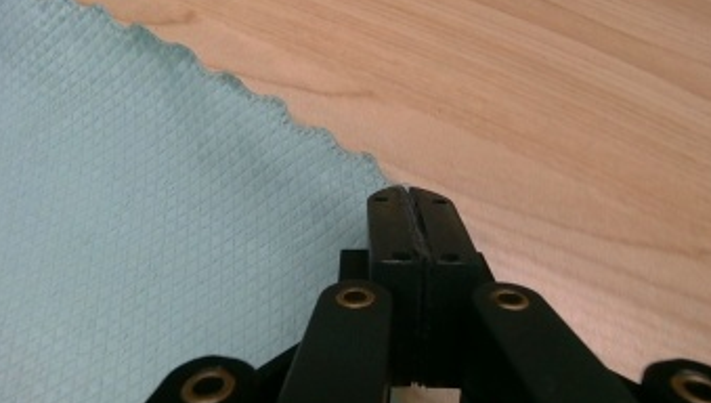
Work out how far point (626,372) is from the camera's viewpoint. Roughly is fine. Tell me briefly. -> Around 0.11 metres.
From where this photo was taken, how far away is the cloth at (116,194)? Roughly is fine. Tell me briefly. -> Its depth is about 0.12 metres.
How far does point (38,380) lie from the point of view of this shot? Roughly is fine. Tell me briefly. -> It's about 0.10 metres away.
So is point (68,166) further from the camera than 0.3 metres, would you say? Yes or no? -> No.
How much distance separates the camera from point (240,143)? Roughly is fine. Tell me briefly. -> 0.13 metres or so.
depth from camera for point (707,38)
Roughly is fine. Tell me briefly. -> Depth: 0.16 metres.
